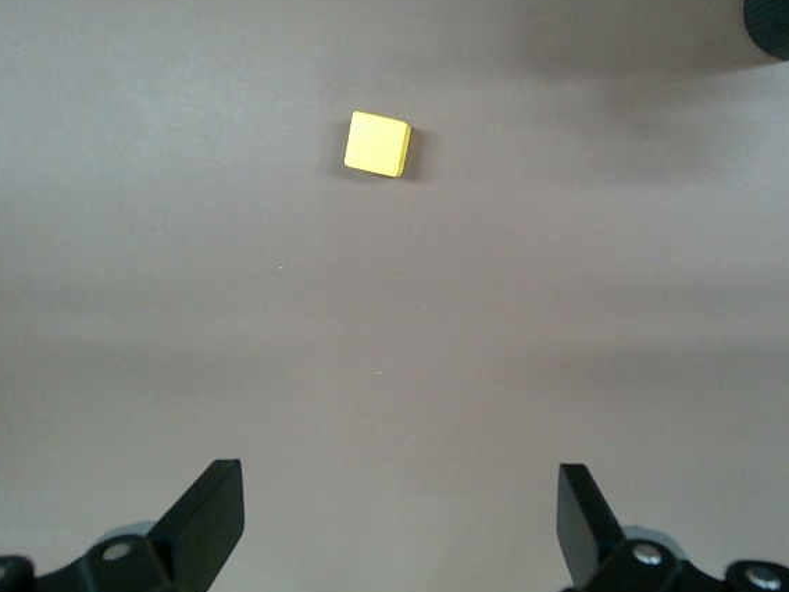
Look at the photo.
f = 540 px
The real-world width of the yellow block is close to 0.053 m.
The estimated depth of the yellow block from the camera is 0.486 m.
